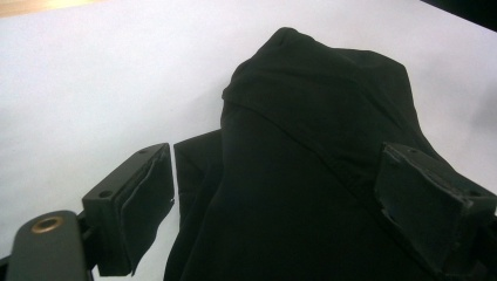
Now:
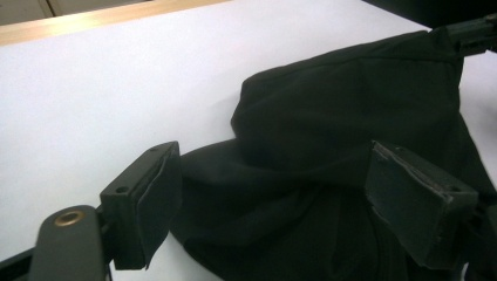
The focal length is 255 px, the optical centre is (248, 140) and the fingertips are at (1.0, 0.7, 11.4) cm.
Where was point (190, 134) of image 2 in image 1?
[197, 114]
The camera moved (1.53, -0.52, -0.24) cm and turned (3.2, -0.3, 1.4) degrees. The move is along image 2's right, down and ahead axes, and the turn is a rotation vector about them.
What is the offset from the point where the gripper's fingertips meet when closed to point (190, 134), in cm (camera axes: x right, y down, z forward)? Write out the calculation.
Same point in image 1: (197, 114)
Lens distortion: small
Without the rotation = (197, 114) rotated by (-3.2, 0.3, -1.4) degrees = (198, 130)
Parallax in x = 198 - 190 = 8 px, too small to triangulate
Depth by eye: about 21.3 cm
Right of the camera = (x - centre x) * depth / focal length = (190 - 248) * 21.3 / 255 = -4.8 cm
Down from the camera = (y - centre y) * depth / focal length = (134 - 140) * 21.3 / 255 = -0.5 cm
Offset = (right, down, depth) - fingertips = (-4.8, -0.5, 21.3) - (1.0, 0.7, 11.4) = (-5.8, -1.2, 9.9) cm
If I closed now, would that point be between the fingertips? no
